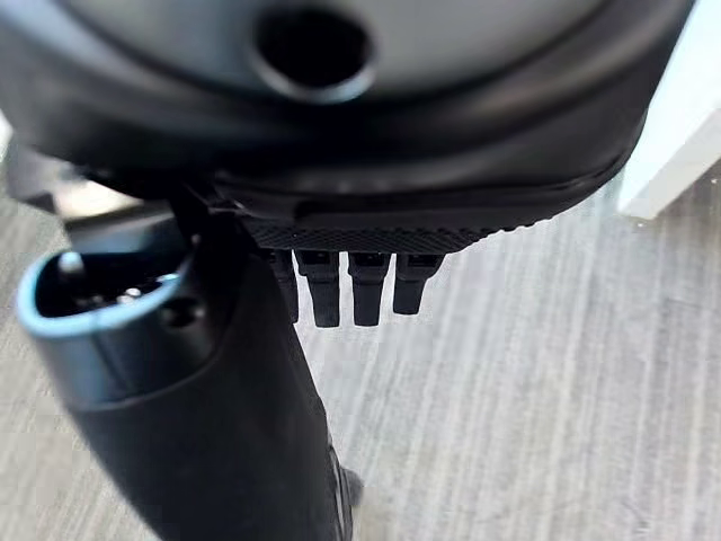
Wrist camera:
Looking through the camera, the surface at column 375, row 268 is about 14.8 centimeters away.
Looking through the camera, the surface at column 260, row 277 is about 6.2 centimeters away.
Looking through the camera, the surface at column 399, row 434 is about 60.2 centimeters away.
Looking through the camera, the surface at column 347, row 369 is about 65.1 centimeters away.
